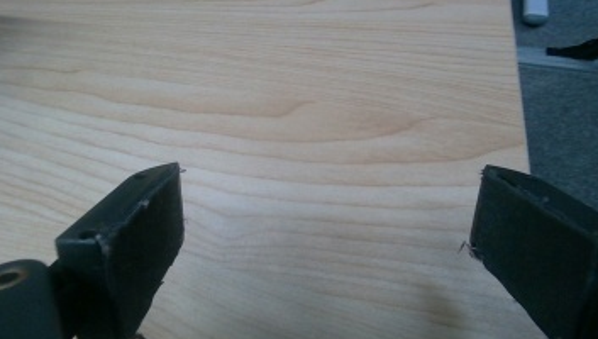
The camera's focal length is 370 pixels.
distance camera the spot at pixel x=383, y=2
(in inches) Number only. 8.9
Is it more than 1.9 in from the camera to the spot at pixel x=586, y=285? Yep
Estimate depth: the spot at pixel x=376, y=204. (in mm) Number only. 136
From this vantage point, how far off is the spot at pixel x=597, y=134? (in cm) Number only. 91.9
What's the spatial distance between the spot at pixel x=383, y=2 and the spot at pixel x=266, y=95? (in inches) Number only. 4.2
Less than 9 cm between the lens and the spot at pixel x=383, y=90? Nope
